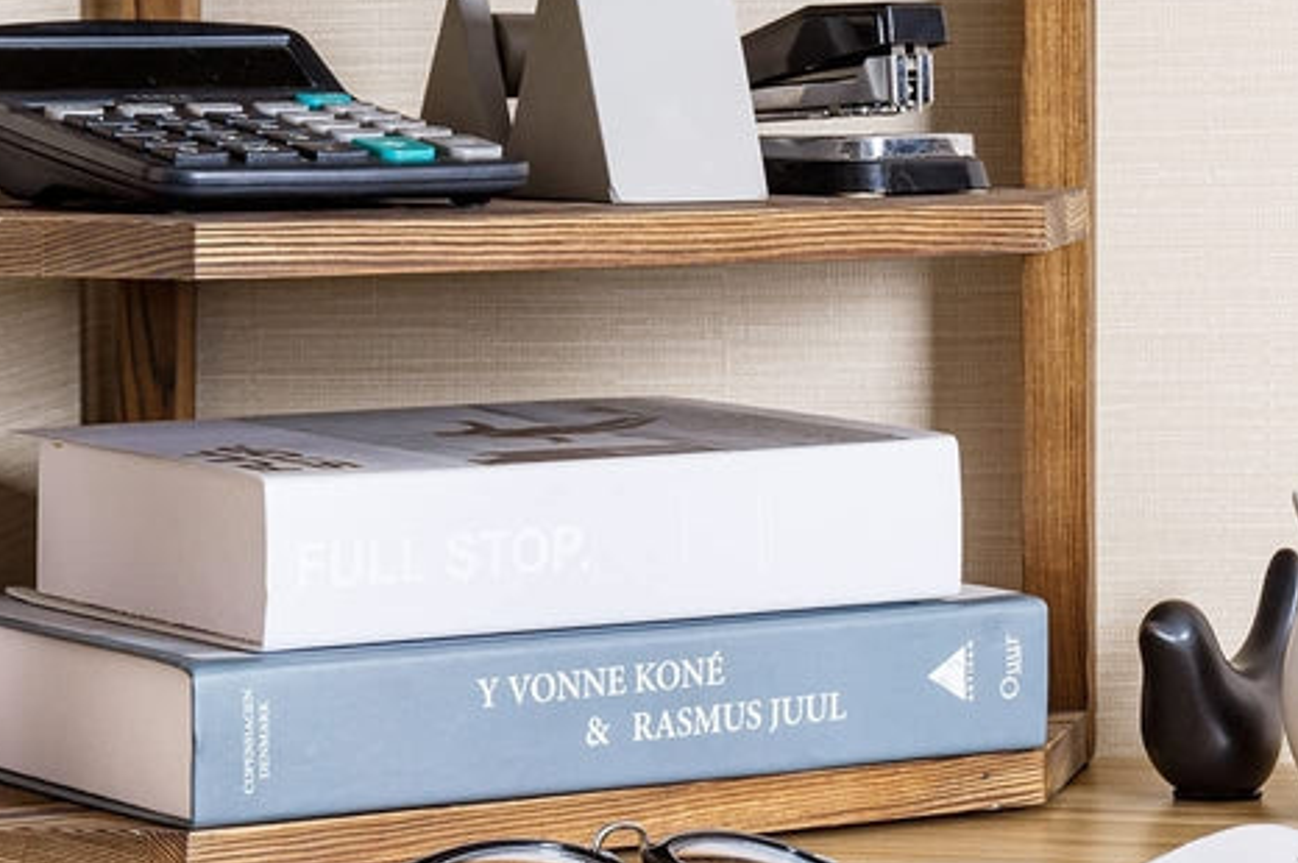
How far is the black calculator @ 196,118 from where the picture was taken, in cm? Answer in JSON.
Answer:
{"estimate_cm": 128.0}
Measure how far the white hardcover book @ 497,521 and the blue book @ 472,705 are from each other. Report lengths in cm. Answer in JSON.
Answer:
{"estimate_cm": 5.1}
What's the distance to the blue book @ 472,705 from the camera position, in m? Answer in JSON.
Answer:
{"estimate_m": 1.229}
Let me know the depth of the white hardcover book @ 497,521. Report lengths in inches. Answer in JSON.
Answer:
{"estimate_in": 49.0}
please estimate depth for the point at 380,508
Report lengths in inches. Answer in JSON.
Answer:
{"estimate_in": 48.3}
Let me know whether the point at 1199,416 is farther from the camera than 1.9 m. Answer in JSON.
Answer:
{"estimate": false}
